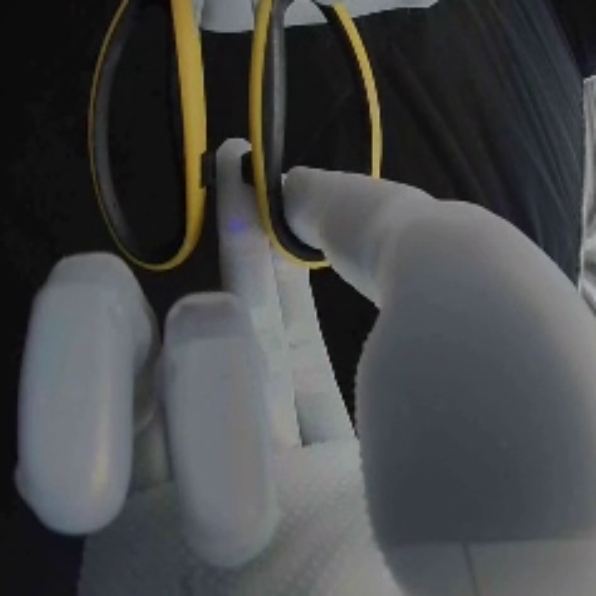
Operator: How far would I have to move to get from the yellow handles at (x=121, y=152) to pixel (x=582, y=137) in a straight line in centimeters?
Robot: approx 241.6 cm
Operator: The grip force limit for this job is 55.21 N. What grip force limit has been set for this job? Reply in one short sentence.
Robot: The grip force limit is 55.21 N.
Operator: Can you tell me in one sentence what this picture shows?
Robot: A pale grey robotic hand reaches towards a pair of yellow and black loops, which look like scissor handles, against a dark background.
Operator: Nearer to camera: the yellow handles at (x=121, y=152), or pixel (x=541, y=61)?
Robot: The yellow handles at (x=121, y=152) is in front.
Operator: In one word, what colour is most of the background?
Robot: Black
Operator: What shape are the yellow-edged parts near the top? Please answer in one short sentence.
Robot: They are long, open oval loops.
